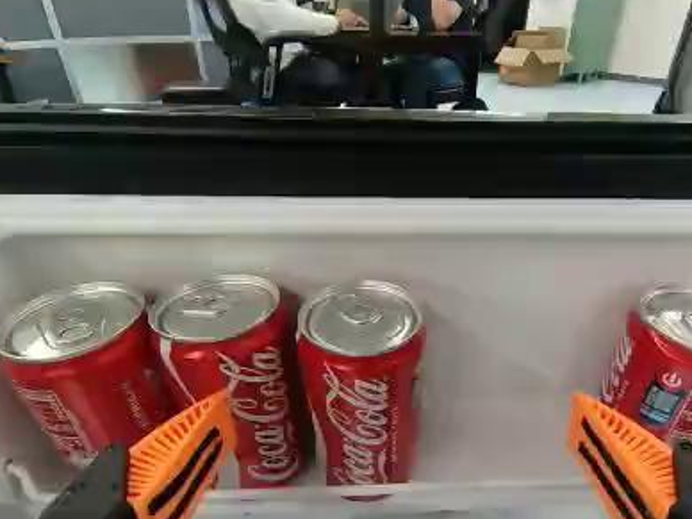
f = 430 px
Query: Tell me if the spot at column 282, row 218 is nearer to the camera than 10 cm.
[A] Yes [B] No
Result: B
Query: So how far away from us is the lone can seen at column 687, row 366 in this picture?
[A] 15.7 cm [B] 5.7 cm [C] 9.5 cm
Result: A
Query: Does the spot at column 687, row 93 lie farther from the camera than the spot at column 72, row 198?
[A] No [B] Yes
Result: B
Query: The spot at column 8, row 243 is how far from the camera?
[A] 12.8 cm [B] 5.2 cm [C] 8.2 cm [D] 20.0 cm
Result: D
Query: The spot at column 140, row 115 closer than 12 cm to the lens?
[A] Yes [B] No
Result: B
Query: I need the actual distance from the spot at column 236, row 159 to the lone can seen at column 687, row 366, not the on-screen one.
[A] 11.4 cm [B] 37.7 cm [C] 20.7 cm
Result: C
